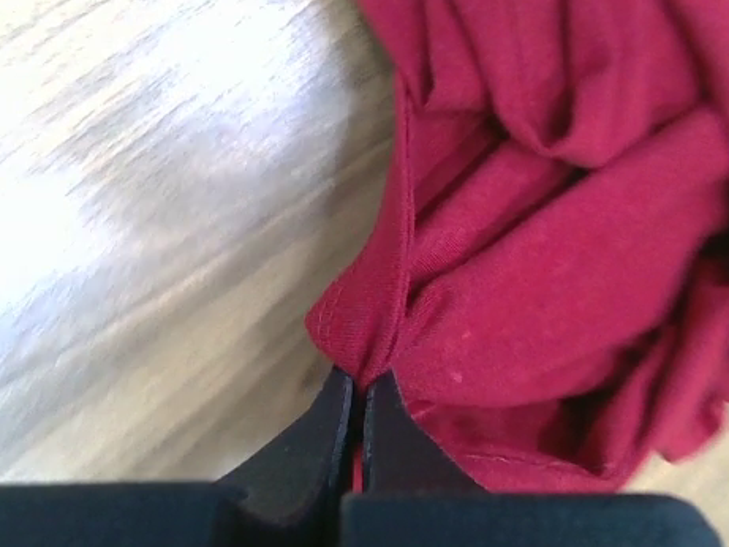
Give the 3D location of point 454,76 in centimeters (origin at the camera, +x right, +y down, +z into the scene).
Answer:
(2.5, -5.4, 17.1)

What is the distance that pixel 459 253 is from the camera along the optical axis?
174 mm

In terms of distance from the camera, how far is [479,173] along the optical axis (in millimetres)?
177

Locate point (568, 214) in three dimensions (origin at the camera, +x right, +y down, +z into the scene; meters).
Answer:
(0.058, -0.017, 0.173)

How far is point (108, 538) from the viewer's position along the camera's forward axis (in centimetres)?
3.2

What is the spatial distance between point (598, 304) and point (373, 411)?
0.328 feet

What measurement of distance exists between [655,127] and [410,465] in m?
0.146

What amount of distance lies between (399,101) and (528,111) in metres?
0.037

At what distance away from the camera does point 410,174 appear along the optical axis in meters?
0.173

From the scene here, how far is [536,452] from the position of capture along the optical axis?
186 mm

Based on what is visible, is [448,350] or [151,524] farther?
[448,350]

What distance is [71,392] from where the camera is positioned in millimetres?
162

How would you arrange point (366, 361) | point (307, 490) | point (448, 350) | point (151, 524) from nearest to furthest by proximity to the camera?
point (151, 524)
point (307, 490)
point (366, 361)
point (448, 350)

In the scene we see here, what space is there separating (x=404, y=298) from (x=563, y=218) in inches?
2.22

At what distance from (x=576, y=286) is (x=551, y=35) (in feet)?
0.237

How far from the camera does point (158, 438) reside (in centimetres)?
17.1

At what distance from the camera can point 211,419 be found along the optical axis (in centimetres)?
17.5

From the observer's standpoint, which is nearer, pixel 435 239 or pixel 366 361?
pixel 366 361

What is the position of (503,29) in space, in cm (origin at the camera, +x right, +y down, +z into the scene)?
(3.9, -6.8, 17.2)

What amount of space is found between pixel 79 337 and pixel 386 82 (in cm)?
10.9

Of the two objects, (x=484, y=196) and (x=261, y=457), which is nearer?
(x=261, y=457)

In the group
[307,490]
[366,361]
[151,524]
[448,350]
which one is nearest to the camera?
[151,524]

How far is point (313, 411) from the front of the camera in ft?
0.357
